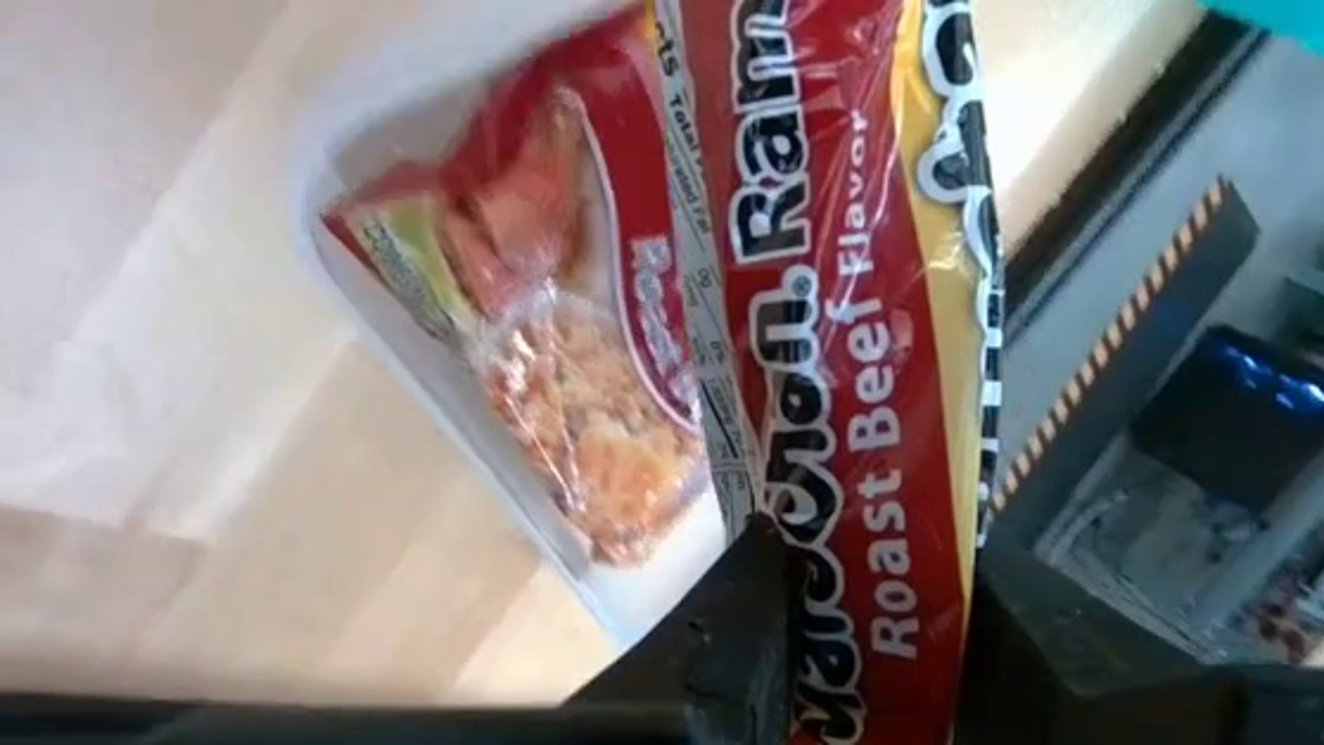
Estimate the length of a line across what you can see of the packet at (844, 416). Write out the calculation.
Physical size: about 3.1 cm
Edges: (728, 432), (999, 397)
Size in the image = sqrt((999 - 728)^2 + (432 - 397)^2) = 273 px
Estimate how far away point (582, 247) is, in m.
0.17
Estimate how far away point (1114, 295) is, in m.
1.90
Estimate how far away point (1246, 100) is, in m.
1.79
